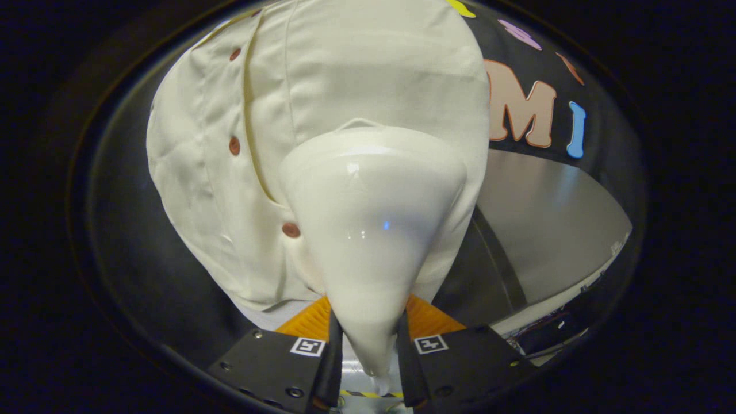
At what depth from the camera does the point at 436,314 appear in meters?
0.093

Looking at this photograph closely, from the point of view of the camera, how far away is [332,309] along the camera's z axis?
0.344 ft

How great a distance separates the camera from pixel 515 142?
1.064 ft

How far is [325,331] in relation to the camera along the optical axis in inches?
3.07

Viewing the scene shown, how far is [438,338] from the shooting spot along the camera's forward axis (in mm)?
60

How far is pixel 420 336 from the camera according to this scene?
0.070m

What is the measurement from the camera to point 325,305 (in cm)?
11.0

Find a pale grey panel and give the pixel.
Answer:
(552, 224)

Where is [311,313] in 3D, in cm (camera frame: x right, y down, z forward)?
(-4.0, 7.6, 9.7)

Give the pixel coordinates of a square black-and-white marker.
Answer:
[307, 347]

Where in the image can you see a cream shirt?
[345,86]

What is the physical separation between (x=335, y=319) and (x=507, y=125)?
0.499 m

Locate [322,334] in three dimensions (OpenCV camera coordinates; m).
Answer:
(-0.027, 0.076, 0.075)

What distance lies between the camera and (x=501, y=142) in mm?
332

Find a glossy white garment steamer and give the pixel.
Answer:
(371, 230)
